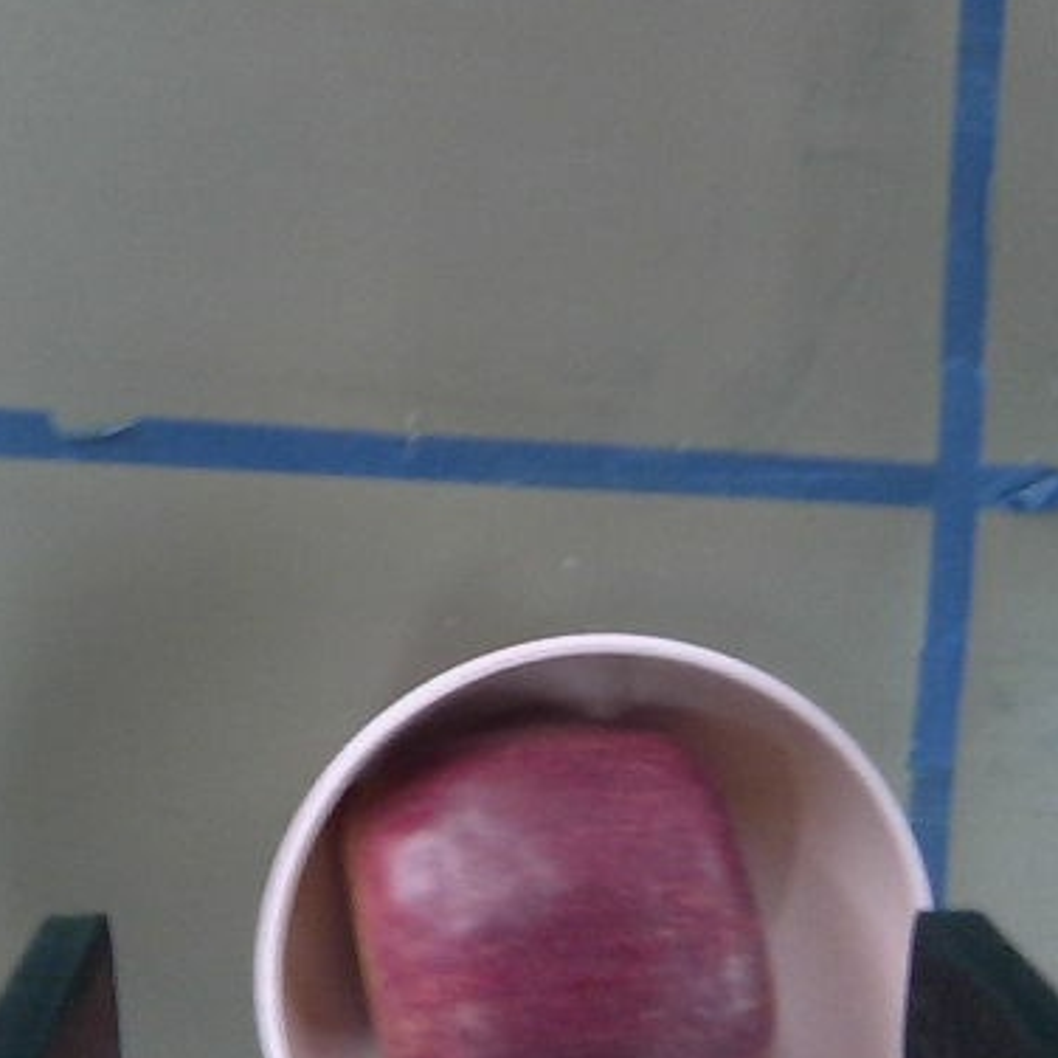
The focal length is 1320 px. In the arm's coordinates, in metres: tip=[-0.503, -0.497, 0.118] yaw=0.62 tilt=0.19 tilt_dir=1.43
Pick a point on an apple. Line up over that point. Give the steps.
Apple: pixel (552, 913)
Where the gripper would land: (442, 868)
Offset right in the picture ≈ 0.017 m
Offset up in the picture ≈ -0.007 m
Picture right, in the arm's axes = (cos(yaw), sin(yaw)) = (cos(0.62), sin(0.62)) = (0.814, 0.581)
Picture up, in the arm's axes = (-sin(yaw), cos(yaw)) = (-0.581, 0.814)
Move = offset right · picture right + offset up · picture up = 0.017 · (0.814, 0.581) + (-0.007) · (-0.581, 0.814) = (0.018, 0.004) m
Target = tip + move = (-0.503, -0.497) + (0.018, 0.004) = (-0.485, -0.493) m
Length of the move = √(0.018² + 0.004²) = 0.018 m
Lined up before moving (within 0.02 m)? 0.018 < 0.02, so yes
